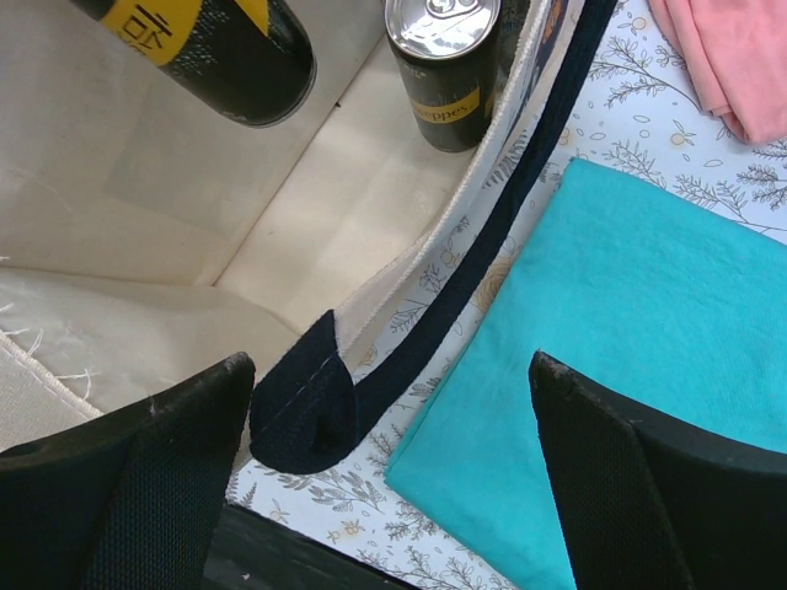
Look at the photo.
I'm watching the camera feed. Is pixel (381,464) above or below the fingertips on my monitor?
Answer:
In the picture, pixel (381,464) is below the fingertips.
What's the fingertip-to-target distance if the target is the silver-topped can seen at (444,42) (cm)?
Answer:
Something like 16.1 cm.
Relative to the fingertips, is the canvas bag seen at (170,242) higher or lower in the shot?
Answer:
In the shot, the canvas bag seen at (170,242) appears higher than the fingertips.
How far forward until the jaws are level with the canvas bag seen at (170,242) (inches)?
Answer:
5.8 in in the pointing direction.
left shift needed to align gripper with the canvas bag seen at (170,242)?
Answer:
yep
